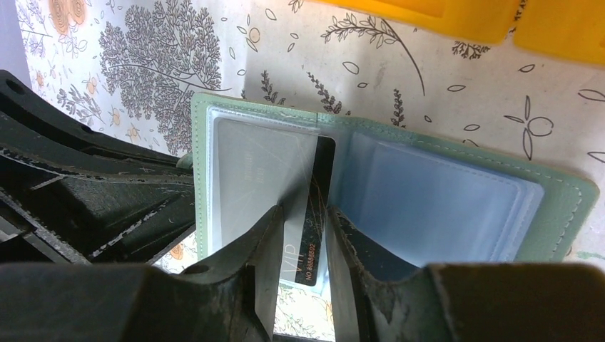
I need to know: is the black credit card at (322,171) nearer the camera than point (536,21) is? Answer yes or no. No.
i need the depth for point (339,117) 5.3 inches.
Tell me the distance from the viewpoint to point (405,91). 4.8 inches.
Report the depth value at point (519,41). 3.8 inches.
